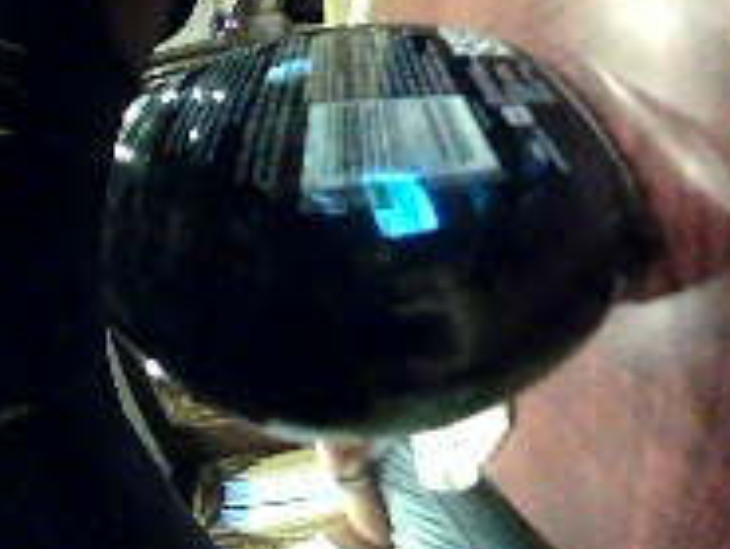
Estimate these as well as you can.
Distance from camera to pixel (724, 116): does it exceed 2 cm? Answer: yes
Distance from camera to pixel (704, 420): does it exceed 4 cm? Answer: yes
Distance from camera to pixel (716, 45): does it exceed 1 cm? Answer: yes
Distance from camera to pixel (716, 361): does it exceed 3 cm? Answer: yes
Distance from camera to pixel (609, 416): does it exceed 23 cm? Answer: no
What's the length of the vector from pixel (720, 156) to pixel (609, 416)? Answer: Best guess: 10.8 cm.
